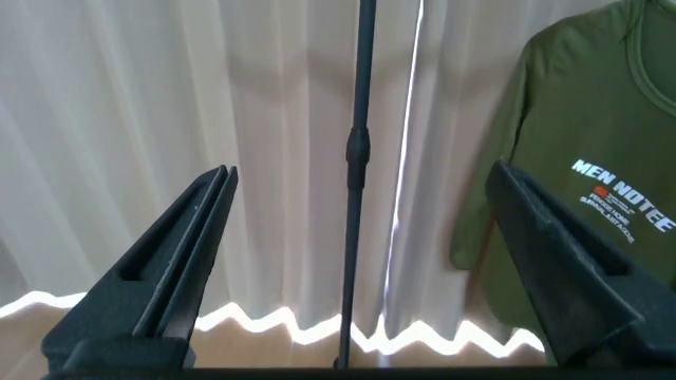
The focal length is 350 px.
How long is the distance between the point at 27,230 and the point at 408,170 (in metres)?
1.16

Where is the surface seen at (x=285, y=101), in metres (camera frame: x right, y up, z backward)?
(-0.099, 0.176, -0.699)

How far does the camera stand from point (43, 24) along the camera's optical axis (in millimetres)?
691

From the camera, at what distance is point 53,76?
2.458ft

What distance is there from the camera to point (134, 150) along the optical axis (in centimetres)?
81.6

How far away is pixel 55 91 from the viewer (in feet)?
2.52

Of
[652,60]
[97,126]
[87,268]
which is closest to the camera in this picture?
[652,60]

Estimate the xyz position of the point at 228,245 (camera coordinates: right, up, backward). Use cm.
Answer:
(-29.5, -15.8, -95.9)

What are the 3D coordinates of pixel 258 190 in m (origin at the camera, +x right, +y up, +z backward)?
(-0.185, -0.004, -0.837)

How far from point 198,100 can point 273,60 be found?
7.54 inches

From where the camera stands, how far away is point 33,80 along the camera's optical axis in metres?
0.77

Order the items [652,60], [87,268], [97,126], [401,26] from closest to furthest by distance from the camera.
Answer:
1. [652,60]
2. [401,26]
3. [97,126]
4. [87,268]

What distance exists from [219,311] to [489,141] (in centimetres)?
98.9

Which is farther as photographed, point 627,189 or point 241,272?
point 241,272

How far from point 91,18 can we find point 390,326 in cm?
101.1

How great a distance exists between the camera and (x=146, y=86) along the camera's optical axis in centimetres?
72.1

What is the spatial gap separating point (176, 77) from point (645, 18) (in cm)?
74.7

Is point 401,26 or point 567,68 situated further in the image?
point 401,26

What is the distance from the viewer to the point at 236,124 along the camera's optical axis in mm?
742

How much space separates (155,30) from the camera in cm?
65.8

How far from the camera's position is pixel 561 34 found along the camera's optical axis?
0.44 meters

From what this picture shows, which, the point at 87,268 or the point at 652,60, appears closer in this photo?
the point at 652,60

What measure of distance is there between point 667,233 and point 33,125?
1.23m
